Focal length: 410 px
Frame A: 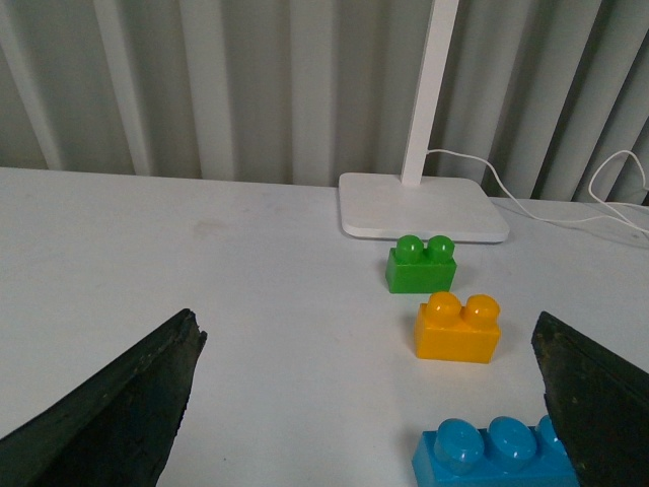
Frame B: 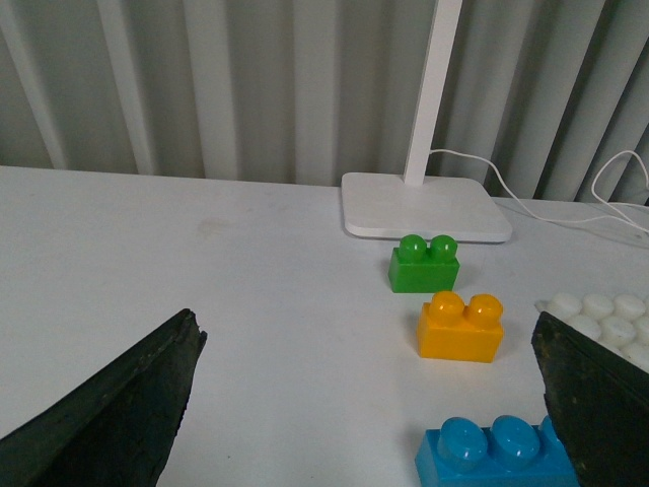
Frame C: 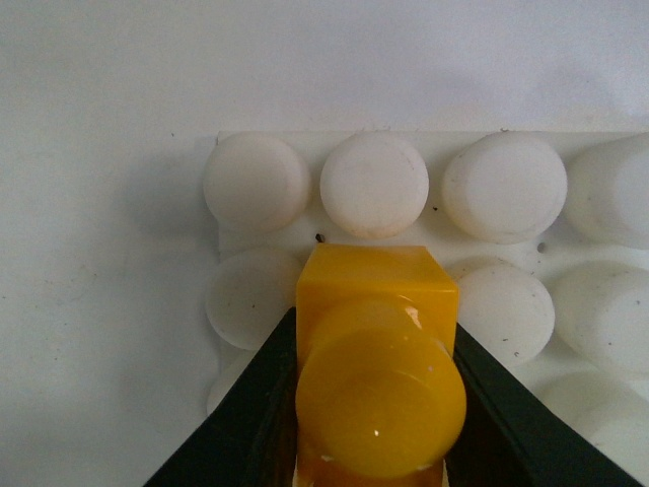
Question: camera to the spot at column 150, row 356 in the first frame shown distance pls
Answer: Approximately 7.8 centimeters.

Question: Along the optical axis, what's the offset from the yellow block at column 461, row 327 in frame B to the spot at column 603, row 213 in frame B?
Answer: The spot at column 603, row 213 in frame B is farther by 27.5 centimeters.

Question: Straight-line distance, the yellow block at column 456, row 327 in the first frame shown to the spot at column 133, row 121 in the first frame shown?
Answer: Roughly 55.6 centimeters in a straight line.

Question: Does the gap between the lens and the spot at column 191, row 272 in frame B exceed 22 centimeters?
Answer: yes

